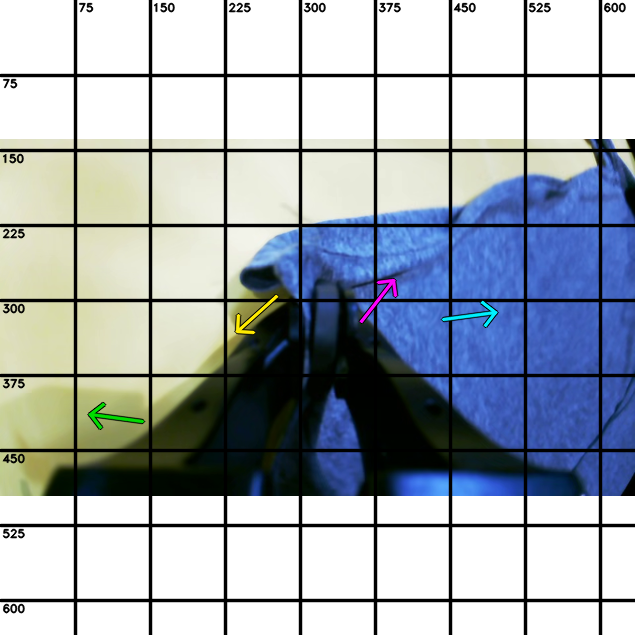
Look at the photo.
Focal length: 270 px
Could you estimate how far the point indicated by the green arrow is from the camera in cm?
10.3 centimeters

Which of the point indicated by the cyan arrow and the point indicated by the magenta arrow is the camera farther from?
the point indicated by the cyan arrow

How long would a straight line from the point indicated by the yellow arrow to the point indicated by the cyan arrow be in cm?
15.8 centimeters

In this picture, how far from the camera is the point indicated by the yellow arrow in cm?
12.7 centimeters

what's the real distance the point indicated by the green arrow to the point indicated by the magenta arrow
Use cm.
14.7 centimeters

